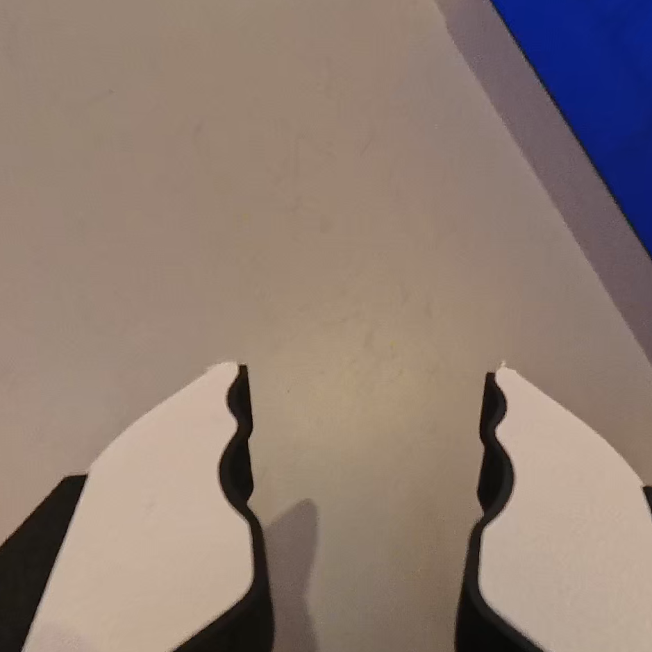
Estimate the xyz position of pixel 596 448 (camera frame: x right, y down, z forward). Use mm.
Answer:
(48, 22, 93)

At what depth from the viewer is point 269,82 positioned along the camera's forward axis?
291 millimetres

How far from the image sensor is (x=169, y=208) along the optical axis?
0.842 ft

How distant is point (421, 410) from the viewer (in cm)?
25.0

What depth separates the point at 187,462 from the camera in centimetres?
9.3

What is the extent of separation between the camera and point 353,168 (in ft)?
0.937

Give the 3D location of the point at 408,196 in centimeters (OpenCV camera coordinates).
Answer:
(4.3, -6.1, 28.8)

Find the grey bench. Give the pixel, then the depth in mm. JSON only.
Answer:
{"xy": [67, 107], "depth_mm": 262}

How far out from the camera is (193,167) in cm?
26.6

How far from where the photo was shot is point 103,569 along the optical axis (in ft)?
0.240

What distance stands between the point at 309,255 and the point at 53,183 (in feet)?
0.349

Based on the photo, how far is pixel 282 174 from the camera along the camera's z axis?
0.275 meters
